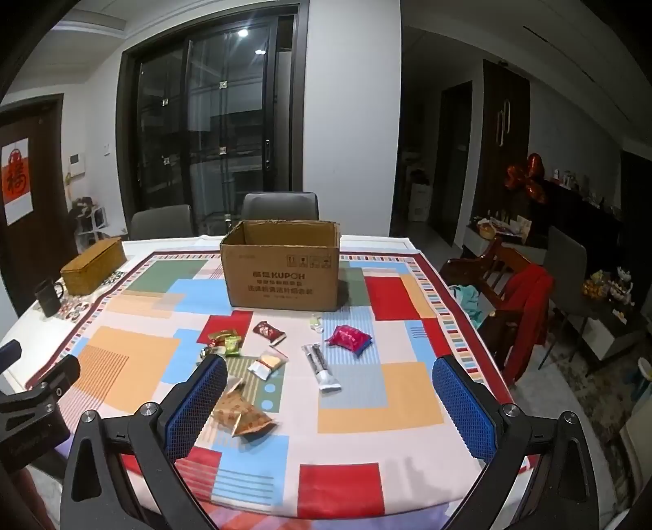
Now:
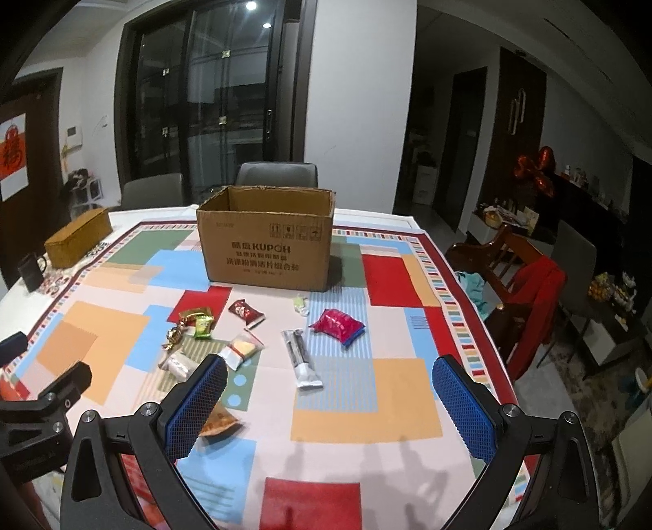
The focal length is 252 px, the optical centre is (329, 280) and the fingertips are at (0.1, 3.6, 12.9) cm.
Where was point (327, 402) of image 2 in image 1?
[345, 401]
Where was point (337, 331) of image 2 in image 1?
[349, 343]
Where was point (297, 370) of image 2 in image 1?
[318, 376]
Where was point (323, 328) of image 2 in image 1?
[337, 342]
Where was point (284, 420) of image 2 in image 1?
[310, 418]
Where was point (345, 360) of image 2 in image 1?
[358, 366]
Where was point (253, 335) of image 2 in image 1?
[278, 350]
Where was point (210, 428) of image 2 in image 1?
[250, 427]
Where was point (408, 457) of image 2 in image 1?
[416, 440]
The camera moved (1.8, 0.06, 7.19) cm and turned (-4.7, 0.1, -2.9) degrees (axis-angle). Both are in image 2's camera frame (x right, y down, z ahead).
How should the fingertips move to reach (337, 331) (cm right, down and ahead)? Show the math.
Same point in image 1: (349, 343)
Lens distortion: small
With the camera's turn undone = (349, 343) rotated by (4.7, -0.1, 2.9) degrees = (346, 322)
Parallax in x = 346 - 337 = 9 px, too small to triangulate
Depth ≈ 35.8 cm
Right of the camera = (x - centre x) · depth / focal length = (337 - 329) · 35.8 / 252 = 1.1 cm
Down from the camera = (y - centre y) · depth / focal length = (331 - 280) · 35.8 / 252 = 7.2 cm
From the fingertips = (right, down, depth) - fingertips = (1.1, 7.2, 35.8) - (0.1, 3.6, 12.9) = (1.0, 3.6, 22.9) cm
Would the fingertips close on that exact spot? no
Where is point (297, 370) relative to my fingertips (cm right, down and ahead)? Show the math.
Same point in image 1: (318, 376)
Lens distortion: too large to triangulate
Depth ≈ 30.8 cm
Right of the camera ≈ -4.2 cm
Down from the camera ≈ 11.5 cm
From the fingertips = (right, down, depth) - fingertips = (-4.2, 11.5, 30.8) - (0.1, 3.6, 12.9) = (-4.3, 7.9, 17.9) cm
Would the fingertips close on that exact spot? no
